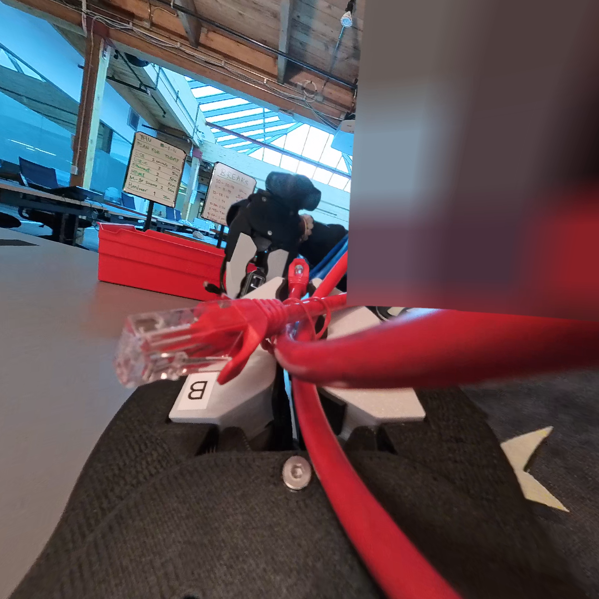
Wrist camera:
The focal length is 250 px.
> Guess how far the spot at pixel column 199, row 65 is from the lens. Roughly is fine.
approximately 3.6 m
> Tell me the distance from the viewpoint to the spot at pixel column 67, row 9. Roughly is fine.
approximately 3.3 m
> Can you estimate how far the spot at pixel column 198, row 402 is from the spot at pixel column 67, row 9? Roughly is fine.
approximately 5.8 m
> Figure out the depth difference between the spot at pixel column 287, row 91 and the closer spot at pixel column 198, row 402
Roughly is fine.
approximately 3.7 m
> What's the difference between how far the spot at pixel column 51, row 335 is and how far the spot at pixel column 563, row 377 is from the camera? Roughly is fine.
approximately 0.1 m
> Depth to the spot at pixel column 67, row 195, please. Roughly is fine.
approximately 2.2 m
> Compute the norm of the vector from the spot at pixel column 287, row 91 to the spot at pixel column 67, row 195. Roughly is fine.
approximately 3.3 m
